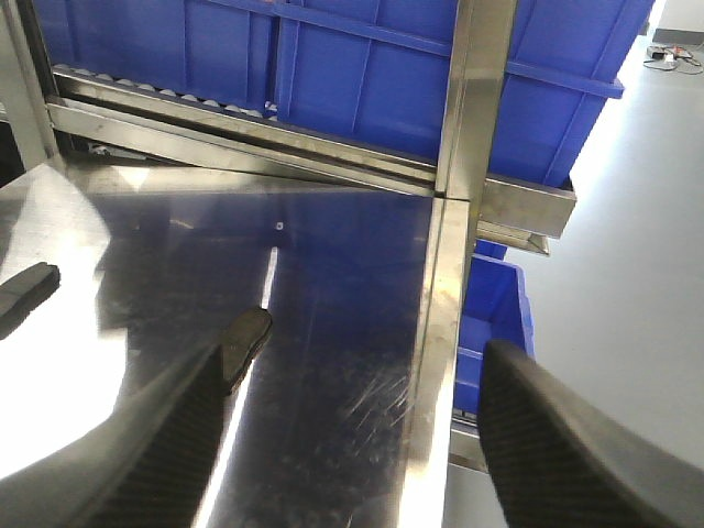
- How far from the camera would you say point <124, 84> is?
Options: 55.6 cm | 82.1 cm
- 82.1 cm
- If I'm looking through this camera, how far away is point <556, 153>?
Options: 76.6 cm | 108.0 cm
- 76.6 cm
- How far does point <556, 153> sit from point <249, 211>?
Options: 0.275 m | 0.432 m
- 0.432 m
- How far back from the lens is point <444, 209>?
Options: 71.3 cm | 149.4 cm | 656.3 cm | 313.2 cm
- 71.3 cm
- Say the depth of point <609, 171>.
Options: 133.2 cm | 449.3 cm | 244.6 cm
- 244.6 cm
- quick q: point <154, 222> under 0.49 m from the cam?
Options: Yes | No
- No
